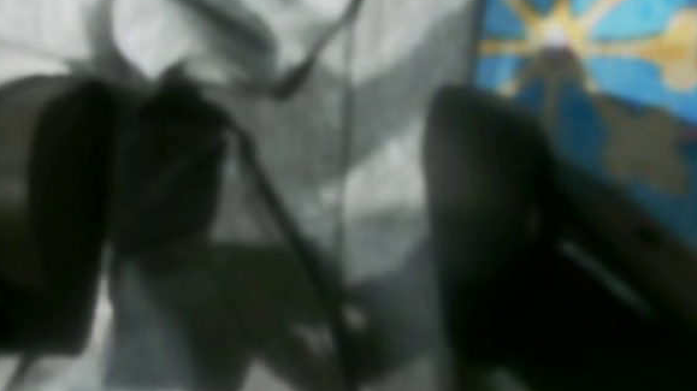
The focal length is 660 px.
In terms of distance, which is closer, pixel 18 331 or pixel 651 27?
pixel 18 331

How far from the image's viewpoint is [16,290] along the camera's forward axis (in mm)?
82

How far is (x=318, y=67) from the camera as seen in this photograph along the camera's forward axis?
105mm

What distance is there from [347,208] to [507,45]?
0.124ft

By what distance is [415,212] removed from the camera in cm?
10.8

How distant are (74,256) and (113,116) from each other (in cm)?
2.6

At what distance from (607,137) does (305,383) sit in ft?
0.223

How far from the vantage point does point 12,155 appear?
7.6cm

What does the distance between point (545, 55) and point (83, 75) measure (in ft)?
0.258

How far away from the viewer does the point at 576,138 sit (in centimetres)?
12.3

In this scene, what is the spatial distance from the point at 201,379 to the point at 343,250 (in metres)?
0.034

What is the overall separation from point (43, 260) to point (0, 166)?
0.044ft

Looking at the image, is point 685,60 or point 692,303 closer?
point 692,303

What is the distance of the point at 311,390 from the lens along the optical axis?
0.380 ft

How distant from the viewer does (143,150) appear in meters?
0.107

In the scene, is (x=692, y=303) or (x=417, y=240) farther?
(x=417, y=240)

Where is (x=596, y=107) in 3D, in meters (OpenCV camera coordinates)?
(0.042, -0.015, 0.121)

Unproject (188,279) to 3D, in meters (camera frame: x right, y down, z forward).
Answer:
(-0.028, 0.015, 0.112)

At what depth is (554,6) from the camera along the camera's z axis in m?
0.117

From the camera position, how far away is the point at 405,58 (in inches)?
4.07

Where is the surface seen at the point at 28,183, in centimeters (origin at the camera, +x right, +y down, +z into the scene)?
(-3.9, -0.1, 7.7)
